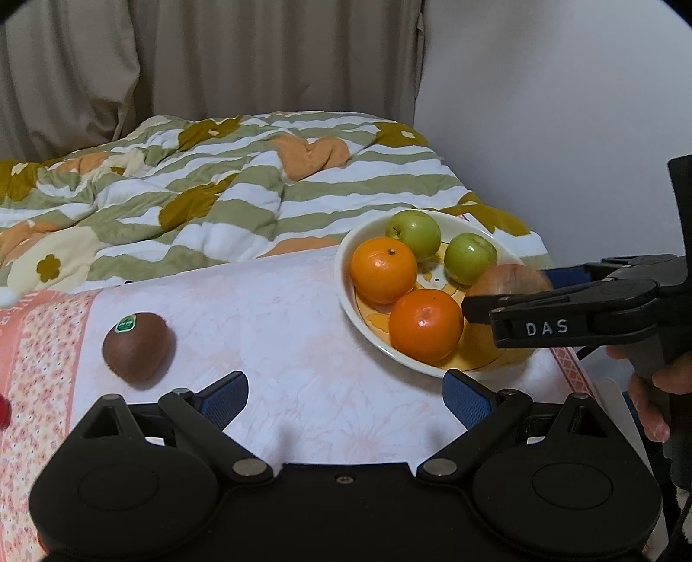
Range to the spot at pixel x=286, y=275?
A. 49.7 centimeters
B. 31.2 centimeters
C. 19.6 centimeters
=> B
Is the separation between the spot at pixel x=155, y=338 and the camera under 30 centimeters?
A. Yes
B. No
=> A
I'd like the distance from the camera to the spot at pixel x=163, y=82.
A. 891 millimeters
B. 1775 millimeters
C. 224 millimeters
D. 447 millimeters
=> A
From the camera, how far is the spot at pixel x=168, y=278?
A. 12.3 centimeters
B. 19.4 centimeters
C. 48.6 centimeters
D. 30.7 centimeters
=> D
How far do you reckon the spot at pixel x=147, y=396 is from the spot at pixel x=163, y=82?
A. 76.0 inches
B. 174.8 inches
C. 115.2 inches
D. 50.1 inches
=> D
